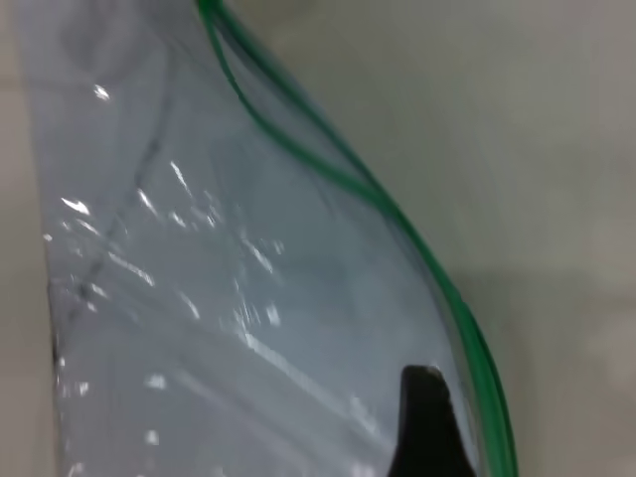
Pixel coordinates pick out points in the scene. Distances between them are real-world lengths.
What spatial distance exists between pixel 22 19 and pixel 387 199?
0.796 ft

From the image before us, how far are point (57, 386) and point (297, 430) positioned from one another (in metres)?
0.134

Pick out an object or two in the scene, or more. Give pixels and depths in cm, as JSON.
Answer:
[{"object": "zipper", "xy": [437, 268], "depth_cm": 31.8}]

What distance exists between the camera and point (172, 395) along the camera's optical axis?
319mm

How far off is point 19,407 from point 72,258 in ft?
0.281

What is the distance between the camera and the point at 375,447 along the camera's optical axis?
11.89 inches

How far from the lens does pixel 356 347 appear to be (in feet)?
1.014

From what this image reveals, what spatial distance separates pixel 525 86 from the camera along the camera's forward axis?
0.327m

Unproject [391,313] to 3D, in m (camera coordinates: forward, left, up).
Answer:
(0.311, -0.040, -0.036)

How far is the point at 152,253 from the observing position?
33.3cm

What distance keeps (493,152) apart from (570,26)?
8.1cm

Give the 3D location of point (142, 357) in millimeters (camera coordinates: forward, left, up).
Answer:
(324, 91, -61)

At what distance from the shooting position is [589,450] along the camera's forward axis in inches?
11.74

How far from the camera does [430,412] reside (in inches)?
4.08

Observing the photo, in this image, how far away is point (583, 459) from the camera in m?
0.298
